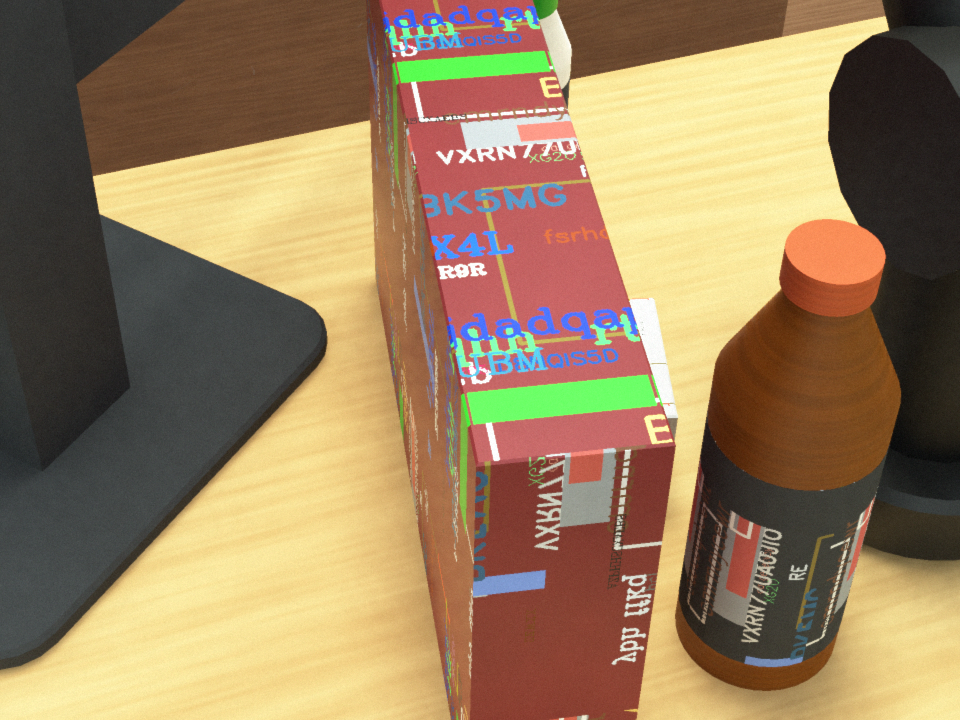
- Check whether the spot at (x=297, y=428) lies at a greater depth than the spot at (x=650, y=547). Yes or no?
- yes
- The bottle near (x=789, y=466): less than 370 millimetres from camera? Yes or no?
- no
- The spot at (x=377, y=146) and the bottle near (x=789, y=466): distance?
- That's roughly 238 millimetres.
- Which one's nearer, the spot at (x=114, y=248) or the spot at (x=526, y=659)?
- The spot at (x=526, y=659) is nearer the lens.
